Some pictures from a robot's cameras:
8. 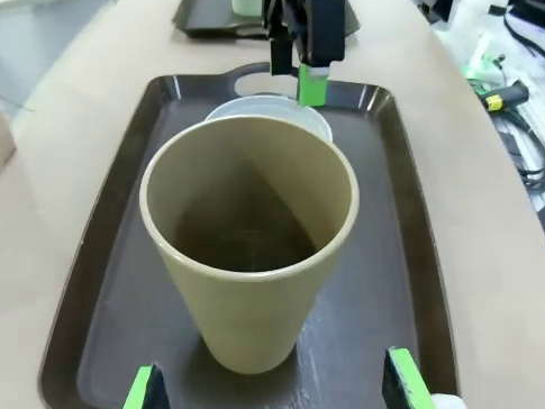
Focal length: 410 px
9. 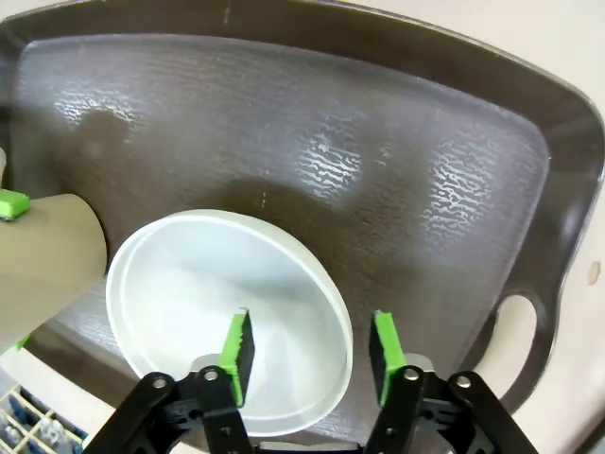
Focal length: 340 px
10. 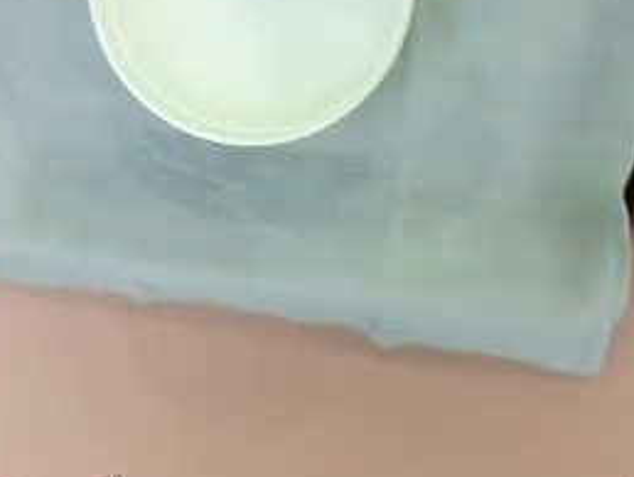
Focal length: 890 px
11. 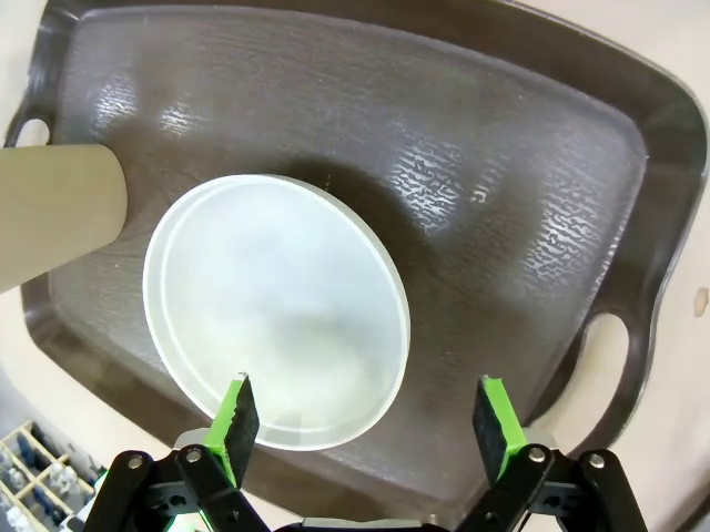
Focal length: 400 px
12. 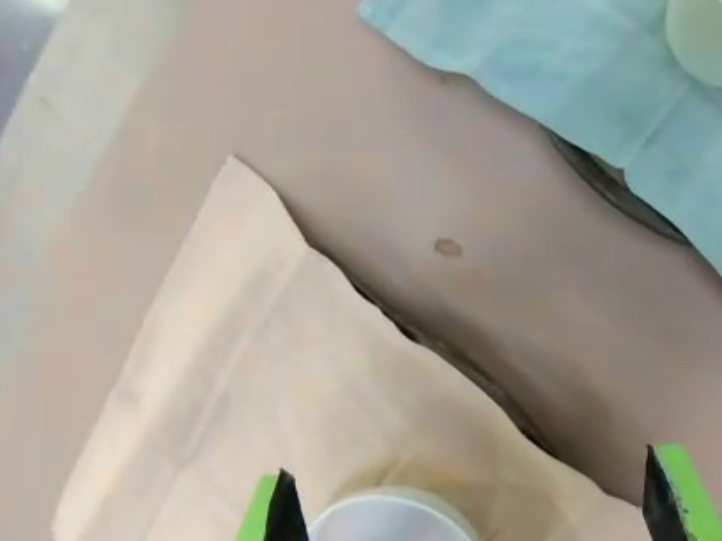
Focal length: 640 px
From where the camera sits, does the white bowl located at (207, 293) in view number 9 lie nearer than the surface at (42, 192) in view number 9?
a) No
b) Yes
b
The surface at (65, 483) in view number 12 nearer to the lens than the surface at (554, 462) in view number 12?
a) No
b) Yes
a
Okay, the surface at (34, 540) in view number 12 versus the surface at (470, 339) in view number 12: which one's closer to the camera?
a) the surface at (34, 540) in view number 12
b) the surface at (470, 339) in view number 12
b
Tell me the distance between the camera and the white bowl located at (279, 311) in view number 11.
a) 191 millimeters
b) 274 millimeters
a
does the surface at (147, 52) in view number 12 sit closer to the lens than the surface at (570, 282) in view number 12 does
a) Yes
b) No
b
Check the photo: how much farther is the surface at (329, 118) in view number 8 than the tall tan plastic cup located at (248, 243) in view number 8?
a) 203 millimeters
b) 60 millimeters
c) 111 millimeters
a
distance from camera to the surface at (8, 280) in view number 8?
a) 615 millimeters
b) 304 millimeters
b
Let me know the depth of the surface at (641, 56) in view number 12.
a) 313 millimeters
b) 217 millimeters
a
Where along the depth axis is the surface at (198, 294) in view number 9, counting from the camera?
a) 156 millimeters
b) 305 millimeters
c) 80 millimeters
a
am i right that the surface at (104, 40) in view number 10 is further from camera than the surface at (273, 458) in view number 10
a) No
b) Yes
a
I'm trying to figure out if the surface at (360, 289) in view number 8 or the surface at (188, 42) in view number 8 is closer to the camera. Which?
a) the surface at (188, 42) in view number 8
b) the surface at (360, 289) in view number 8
b
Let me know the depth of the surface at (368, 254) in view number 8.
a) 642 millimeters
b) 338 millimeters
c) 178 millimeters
b
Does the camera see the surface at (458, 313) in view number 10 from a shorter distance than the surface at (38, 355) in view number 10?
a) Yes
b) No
a
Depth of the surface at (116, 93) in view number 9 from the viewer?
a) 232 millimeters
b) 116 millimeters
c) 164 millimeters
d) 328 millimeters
c
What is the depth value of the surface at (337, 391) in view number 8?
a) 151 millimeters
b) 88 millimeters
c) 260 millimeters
c
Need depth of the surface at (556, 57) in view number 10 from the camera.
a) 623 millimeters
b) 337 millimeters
b
